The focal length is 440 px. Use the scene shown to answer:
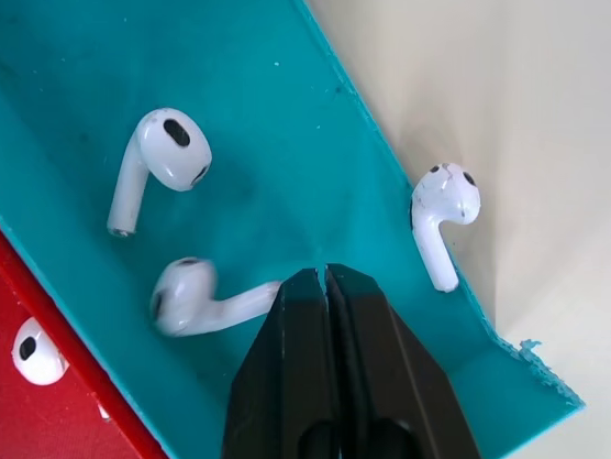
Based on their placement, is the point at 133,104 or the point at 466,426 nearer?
the point at 466,426

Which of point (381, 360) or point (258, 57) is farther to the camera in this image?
point (258, 57)

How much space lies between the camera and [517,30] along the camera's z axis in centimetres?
13.3

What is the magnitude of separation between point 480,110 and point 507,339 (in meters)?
0.072

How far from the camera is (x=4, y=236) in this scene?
0.084 meters

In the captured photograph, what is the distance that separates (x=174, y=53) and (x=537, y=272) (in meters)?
0.128

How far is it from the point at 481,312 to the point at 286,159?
0.261ft

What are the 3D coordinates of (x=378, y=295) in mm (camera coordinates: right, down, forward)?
(13, 12, 79)

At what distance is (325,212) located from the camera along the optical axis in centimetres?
13.3

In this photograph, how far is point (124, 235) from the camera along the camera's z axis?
0.388ft

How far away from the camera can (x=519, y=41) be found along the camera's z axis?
0.436 feet

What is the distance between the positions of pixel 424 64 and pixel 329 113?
0.032 metres

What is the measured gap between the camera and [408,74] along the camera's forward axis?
12.9cm

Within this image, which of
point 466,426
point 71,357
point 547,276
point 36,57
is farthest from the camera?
point 547,276

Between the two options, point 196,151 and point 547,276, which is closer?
point 196,151

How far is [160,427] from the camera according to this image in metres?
0.089

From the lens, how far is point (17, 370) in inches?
5.11

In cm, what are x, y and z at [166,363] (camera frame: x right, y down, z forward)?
(-3.5, 3.4, 10.8)

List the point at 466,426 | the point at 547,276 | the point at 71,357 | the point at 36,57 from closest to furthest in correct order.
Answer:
the point at 466,426
the point at 71,357
the point at 36,57
the point at 547,276

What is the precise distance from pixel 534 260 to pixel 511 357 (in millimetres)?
32

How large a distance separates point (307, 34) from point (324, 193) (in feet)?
0.151

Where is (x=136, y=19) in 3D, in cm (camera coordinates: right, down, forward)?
(-4.6, -5.7, 11.9)

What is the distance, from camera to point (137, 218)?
0.387 feet
